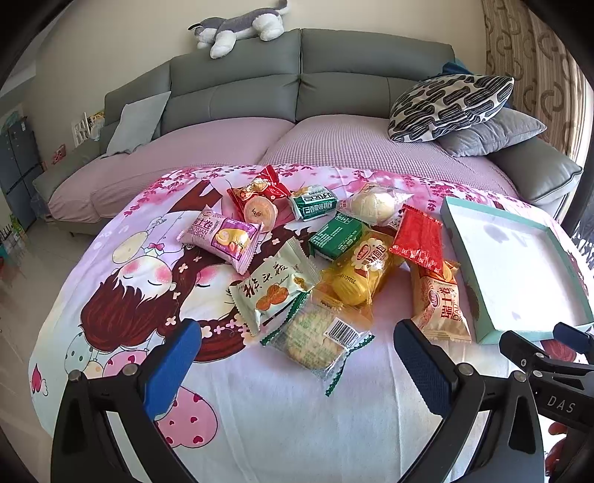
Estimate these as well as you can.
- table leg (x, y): not in the image
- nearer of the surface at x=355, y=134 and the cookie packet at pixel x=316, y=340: cookie packet at pixel x=316, y=340
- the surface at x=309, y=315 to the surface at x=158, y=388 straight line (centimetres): 14
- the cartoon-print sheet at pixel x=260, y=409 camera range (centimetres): 15
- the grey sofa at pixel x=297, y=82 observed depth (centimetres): 83
